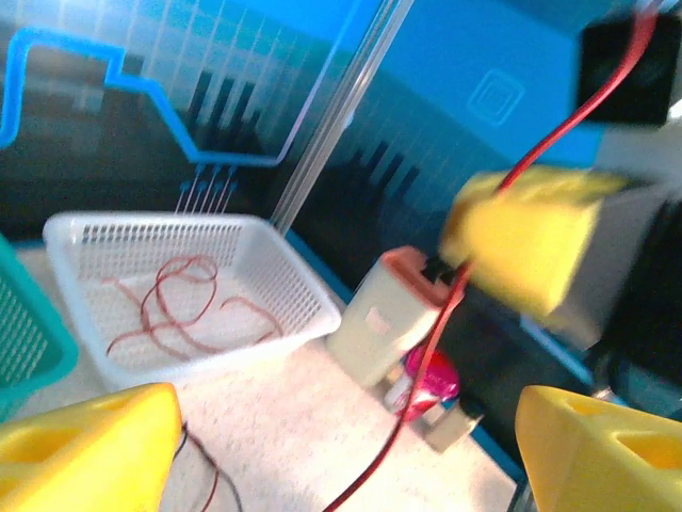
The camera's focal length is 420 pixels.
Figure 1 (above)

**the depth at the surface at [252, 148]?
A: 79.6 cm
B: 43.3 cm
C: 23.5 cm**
A

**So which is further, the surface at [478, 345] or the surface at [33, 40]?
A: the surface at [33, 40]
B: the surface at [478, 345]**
B

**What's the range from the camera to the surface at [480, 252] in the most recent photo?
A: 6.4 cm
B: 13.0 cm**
B

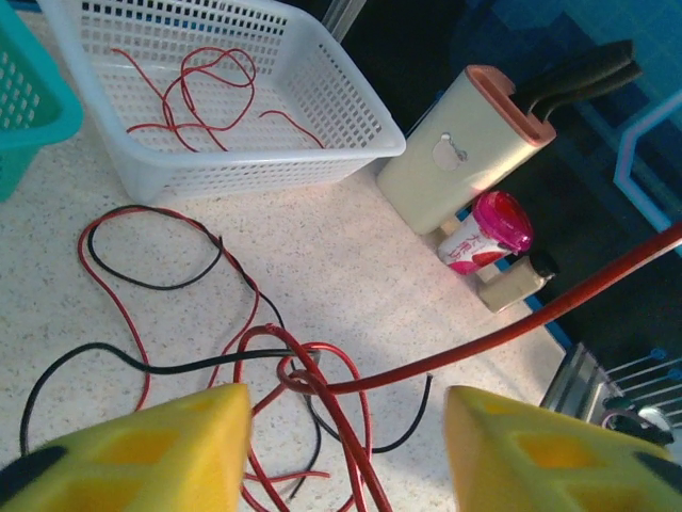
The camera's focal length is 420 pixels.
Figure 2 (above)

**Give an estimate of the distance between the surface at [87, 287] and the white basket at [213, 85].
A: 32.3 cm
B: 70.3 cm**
A

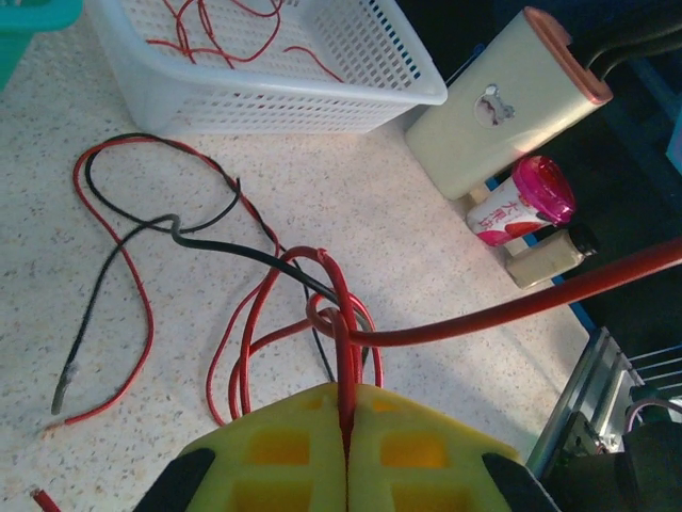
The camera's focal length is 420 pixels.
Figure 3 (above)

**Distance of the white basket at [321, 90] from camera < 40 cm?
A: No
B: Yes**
B

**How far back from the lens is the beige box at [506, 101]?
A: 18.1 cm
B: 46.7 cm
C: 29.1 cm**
B

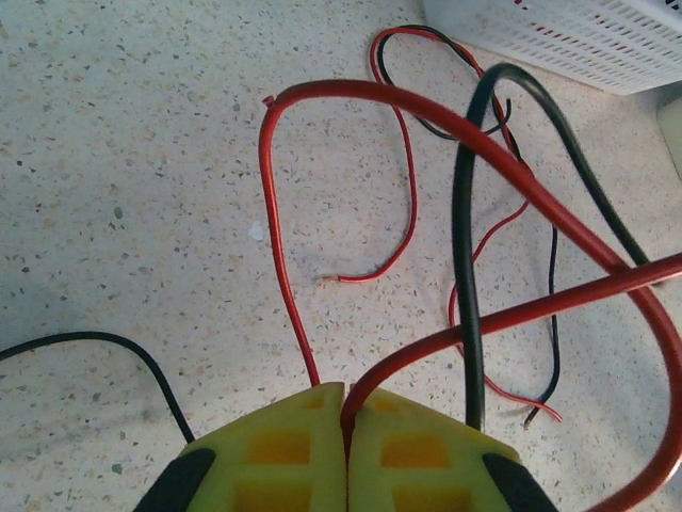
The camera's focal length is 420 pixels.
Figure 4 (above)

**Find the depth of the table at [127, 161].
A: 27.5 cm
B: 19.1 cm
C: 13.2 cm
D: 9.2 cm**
B

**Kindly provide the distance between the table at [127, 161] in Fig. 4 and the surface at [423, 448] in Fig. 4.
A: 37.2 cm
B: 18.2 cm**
B

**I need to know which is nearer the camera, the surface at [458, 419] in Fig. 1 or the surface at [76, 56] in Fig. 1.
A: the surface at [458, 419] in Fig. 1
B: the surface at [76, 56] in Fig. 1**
B

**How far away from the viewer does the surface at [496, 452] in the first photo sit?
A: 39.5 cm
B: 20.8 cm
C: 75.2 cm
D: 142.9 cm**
C

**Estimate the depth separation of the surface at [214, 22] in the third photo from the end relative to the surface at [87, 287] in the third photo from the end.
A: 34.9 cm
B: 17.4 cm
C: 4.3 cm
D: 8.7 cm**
B

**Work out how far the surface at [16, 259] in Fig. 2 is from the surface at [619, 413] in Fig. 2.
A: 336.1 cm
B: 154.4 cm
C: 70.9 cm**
C

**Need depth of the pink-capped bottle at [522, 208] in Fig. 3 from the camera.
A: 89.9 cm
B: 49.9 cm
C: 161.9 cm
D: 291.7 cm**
B

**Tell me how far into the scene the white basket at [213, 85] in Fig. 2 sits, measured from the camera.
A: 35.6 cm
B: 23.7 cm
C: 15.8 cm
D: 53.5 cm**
D

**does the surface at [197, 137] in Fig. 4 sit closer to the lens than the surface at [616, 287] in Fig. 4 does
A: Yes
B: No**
B

